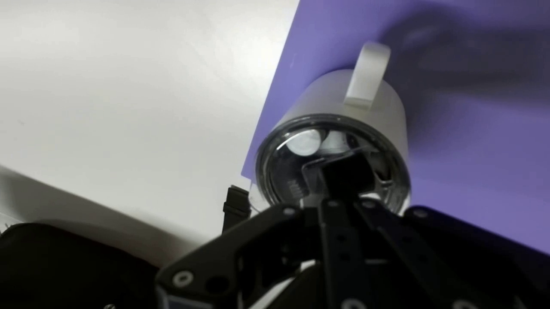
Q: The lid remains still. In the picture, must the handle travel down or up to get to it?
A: down
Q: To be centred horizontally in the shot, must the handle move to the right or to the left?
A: left
